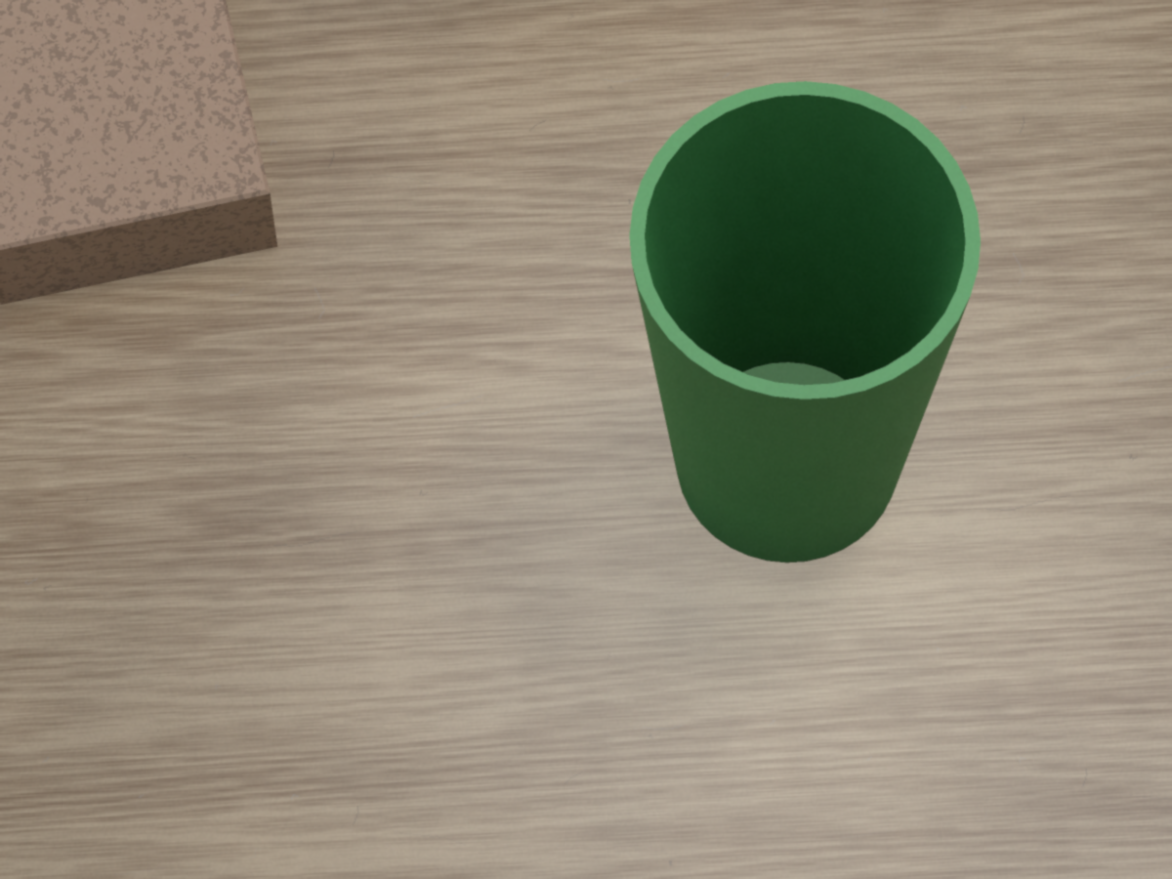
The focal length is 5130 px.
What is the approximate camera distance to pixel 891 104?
102.6 cm

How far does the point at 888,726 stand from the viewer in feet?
3.592

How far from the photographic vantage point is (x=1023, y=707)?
3.597ft

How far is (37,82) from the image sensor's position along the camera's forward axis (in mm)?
1124

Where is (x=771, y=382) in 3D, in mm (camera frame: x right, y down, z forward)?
(36, -11, 1003)

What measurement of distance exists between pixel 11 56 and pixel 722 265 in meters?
0.169

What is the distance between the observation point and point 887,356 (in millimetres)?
1097

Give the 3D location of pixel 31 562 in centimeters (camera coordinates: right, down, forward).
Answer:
(-12.0, 2.7, 111.0)

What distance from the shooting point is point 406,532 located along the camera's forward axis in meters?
1.113

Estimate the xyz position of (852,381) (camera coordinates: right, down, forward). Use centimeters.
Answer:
(5.2, -1.1, 100.3)

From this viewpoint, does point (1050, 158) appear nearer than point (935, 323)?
No

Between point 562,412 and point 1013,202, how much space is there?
113mm

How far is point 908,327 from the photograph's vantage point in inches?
42.37

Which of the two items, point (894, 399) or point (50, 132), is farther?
point (50, 132)

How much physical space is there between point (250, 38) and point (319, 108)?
2.4 cm

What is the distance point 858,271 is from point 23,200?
18.3 cm

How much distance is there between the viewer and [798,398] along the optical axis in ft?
3.286

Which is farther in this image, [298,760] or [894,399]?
[298,760]

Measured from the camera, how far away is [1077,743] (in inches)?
43.03

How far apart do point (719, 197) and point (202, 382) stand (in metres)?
0.139

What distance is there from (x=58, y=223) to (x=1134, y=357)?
0.779ft
